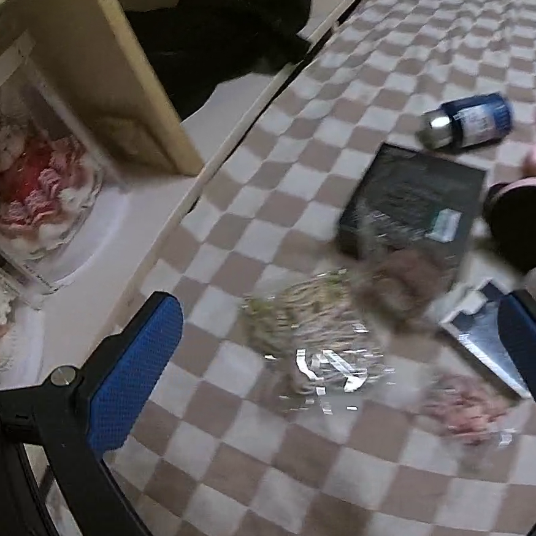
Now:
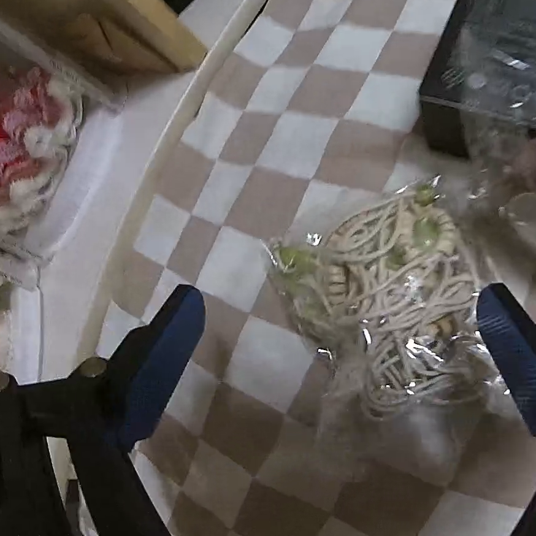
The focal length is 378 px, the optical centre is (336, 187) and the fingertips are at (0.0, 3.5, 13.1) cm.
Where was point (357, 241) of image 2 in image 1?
[295, 298]
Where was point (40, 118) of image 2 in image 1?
[69, 181]
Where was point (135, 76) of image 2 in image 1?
[143, 167]
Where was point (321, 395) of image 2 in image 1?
[267, 383]
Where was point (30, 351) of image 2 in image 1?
[32, 358]
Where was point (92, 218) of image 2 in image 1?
[101, 266]
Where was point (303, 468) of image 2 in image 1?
[253, 433]
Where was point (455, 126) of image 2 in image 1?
[354, 241]
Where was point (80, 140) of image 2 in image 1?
[95, 204]
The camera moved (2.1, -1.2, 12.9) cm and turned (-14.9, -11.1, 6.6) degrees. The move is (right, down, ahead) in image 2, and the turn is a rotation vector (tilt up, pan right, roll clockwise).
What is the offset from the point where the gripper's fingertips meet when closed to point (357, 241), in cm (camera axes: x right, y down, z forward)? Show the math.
Match in image 1: (295, 298)
Lens distortion: too large to triangulate
Depth ~ 15.3 cm
Right of the camera = (x - centre x) * depth / focal length = (357 - 336) * 15.3 / 378 = 0.8 cm
Down from the camera = (y - centre y) * depth / focal length = (241 - 187) * 15.3 / 378 = 2.2 cm
Offset = (right, down, depth) - fingertips = (0.8, 2.2, 15.3) - (0.0, 3.5, 13.1) = (0.8, -1.3, 2.2) cm
Between the fingers? no
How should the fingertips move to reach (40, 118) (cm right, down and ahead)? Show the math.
Match in image 1: (69, 181)
Lens distortion: too large to triangulate
Depth ~ 22.3 cm
Right of the camera ~ -23.0 cm
Down from the camera ~ -5.3 cm
Offset = (right, down, depth) - fingertips = (-23.0, -5.3, 22.3) - (0.0, 3.5, 13.1) = (-23.0, -8.8, 9.2) cm
Between the fingers? no
